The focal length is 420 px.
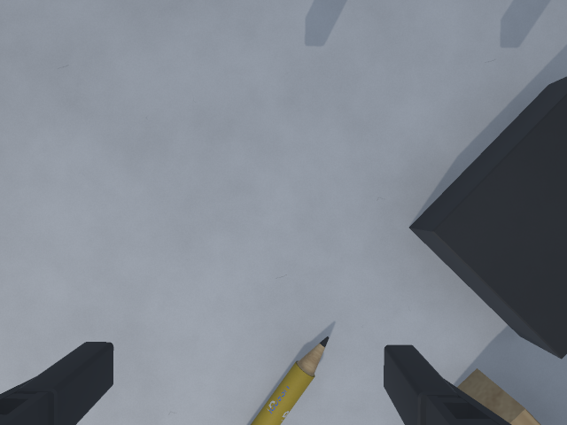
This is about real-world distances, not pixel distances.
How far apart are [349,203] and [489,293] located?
9.2cm

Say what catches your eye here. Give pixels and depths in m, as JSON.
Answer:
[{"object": "box", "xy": [513, 223], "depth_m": 0.215}]

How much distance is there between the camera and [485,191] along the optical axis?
0.215m

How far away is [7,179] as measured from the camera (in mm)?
253

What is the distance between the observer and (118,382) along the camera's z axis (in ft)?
0.839

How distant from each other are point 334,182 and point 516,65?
13.3 centimetres

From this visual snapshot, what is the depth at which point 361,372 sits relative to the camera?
0.257m

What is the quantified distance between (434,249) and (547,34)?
15.0cm

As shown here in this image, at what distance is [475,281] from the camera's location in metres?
0.229

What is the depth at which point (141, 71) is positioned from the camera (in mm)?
253

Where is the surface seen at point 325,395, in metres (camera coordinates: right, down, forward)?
(0.026, 0.113, 0.257)

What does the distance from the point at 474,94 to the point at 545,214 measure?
0.280 feet

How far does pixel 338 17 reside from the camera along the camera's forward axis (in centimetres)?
25.3

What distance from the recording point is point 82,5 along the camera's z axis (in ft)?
0.826

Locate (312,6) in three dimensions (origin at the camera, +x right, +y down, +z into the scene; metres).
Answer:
(0.018, -0.125, 0.253)
